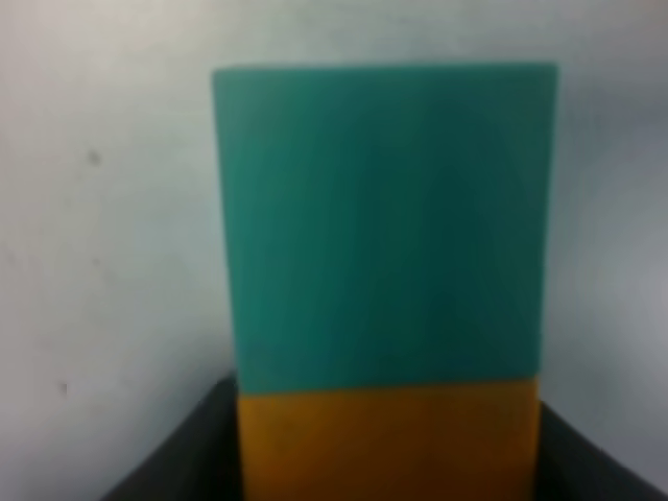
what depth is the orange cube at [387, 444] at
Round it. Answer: Approximately 10 centimetres.
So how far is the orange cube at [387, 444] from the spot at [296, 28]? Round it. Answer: Approximately 7 centimetres.
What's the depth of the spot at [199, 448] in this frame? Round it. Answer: Approximately 10 centimetres.
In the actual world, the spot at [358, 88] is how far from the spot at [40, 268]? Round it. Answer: Approximately 7 centimetres.
